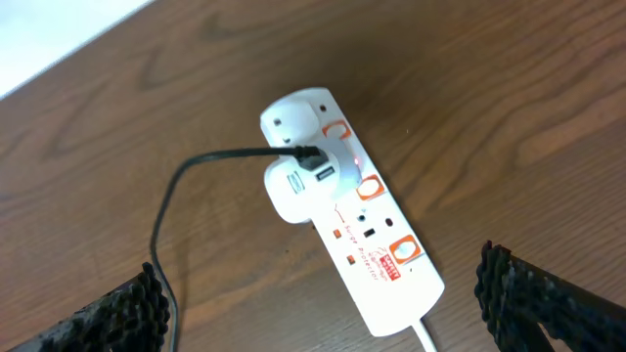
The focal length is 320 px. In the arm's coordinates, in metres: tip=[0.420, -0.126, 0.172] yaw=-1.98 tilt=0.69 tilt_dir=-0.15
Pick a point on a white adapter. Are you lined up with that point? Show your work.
White adapter: pixel (335, 195)
Going straight down, the gripper lands at: (352, 266)
Offset right in the image ≈ -0.008 m
Offset up in the image ≈ 0.050 m
Image right, in the arm's axes = (cos(yaw), sin(yaw)) = (cos(-1.98), sin(-1.98)) = (-0.398, -0.917)
Image up, in the arm's axes = (-sin(yaw), cos(yaw)) = (0.917, -0.398)
Move = offset right × image right + offset up × image up = -0.008 × (-0.398, -0.917) + 0.050 × (0.917, -0.398) = (0.049, -0.013) m
New position = tip + move = (0.420, -0.126) + (0.049, -0.013) = (0.469, -0.139) m
Length of the move = √(0.049² + (-0.013)²) = 0.051 m
Lined up (within 0.02 m)? 0.051 ≥ 0.02, so no
